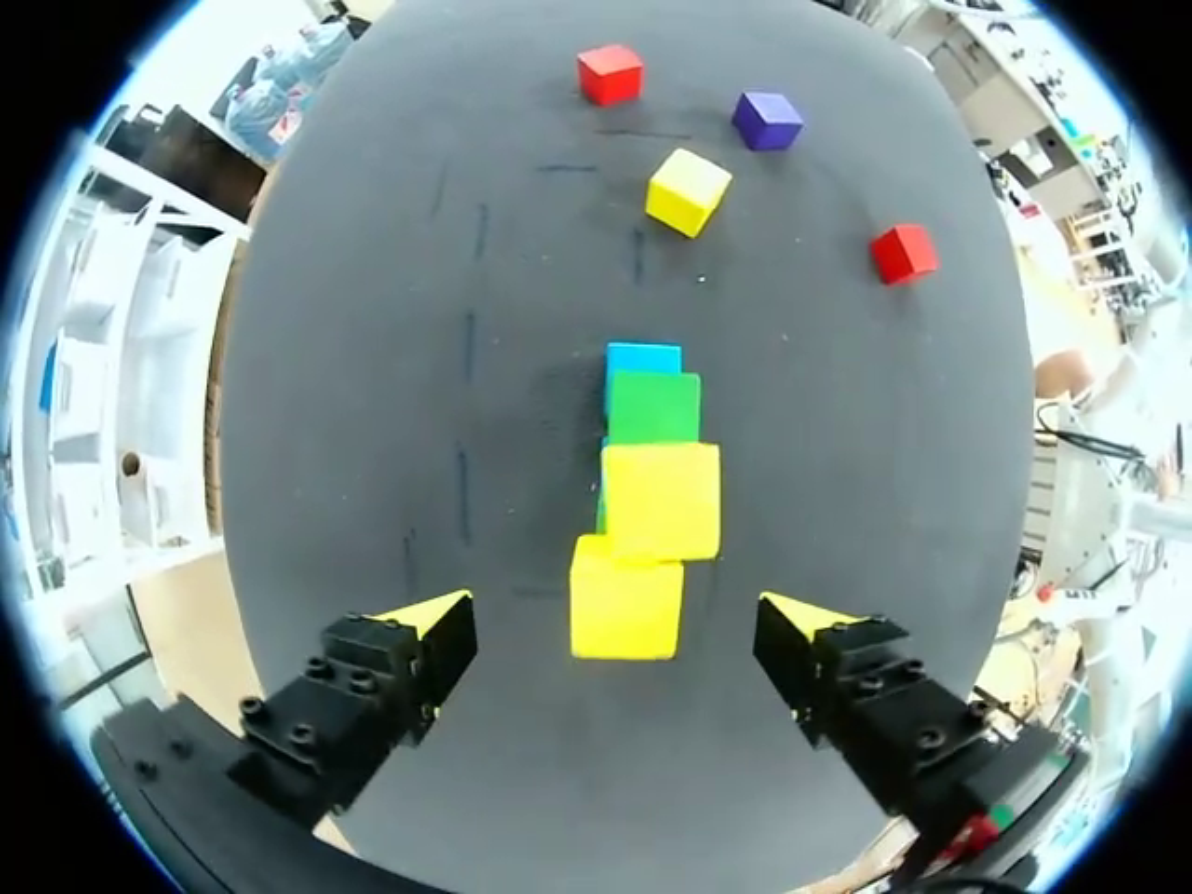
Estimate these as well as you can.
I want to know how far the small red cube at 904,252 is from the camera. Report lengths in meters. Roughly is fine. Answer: about 0.16 meters
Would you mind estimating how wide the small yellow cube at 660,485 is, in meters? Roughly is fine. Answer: about 0.03 meters
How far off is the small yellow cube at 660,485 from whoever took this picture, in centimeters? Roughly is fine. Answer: about 10 centimeters
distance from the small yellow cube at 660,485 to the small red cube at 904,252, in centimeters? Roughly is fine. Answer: about 21 centimeters
